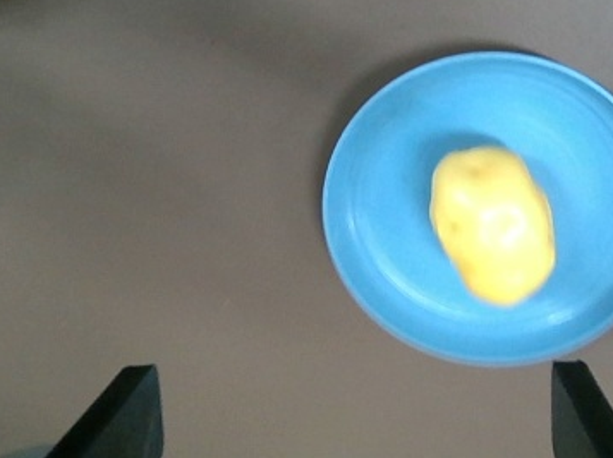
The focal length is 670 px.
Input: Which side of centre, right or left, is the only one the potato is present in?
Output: right
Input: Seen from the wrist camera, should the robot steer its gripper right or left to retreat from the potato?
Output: left
